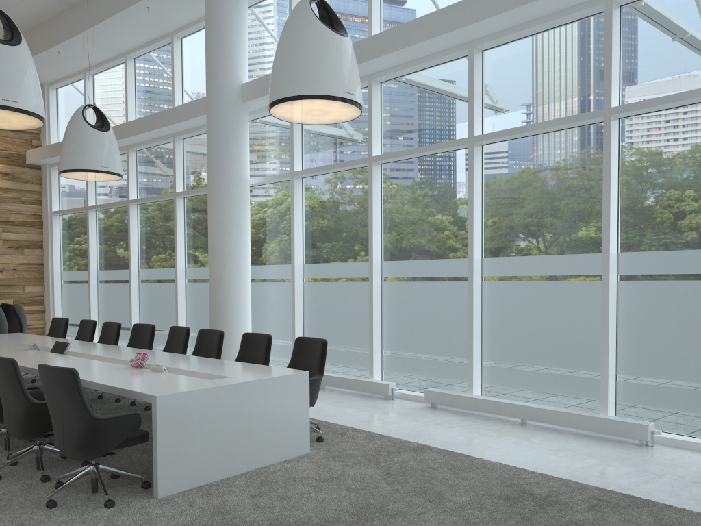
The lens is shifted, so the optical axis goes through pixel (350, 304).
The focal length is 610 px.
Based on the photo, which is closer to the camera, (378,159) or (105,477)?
(105,477)

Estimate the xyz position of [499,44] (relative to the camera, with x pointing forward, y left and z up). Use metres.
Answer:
(6.92, -1.70, 2.97)

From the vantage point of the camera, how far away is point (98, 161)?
859 cm

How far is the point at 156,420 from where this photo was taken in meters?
4.24

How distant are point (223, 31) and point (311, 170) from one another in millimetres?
2550

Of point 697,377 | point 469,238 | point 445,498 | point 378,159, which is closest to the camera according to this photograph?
point 445,498

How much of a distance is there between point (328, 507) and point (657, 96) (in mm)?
4802

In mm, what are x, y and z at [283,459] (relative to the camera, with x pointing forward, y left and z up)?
(5142, 571, -1305)

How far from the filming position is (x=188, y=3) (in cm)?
1006

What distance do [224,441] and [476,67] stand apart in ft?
16.7

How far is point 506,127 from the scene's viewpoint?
22.6ft

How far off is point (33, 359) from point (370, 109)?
5109 millimetres

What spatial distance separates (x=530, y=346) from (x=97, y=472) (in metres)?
4.59

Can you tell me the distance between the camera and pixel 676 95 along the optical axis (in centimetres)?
545

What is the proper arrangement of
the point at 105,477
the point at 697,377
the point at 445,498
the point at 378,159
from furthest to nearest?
the point at 378,159, the point at 697,377, the point at 105,477, the point at 445,498

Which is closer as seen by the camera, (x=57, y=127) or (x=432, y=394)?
(x=432, y=394)

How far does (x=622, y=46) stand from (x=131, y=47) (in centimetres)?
955

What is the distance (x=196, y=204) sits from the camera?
11.2 m

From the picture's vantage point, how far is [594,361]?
625 cm

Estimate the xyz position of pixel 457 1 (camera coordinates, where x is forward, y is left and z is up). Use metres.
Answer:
(7.31, -1.29, 3.65)

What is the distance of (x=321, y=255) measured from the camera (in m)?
9.10

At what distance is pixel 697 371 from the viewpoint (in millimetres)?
5542

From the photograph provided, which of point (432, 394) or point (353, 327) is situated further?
point (353, 327)
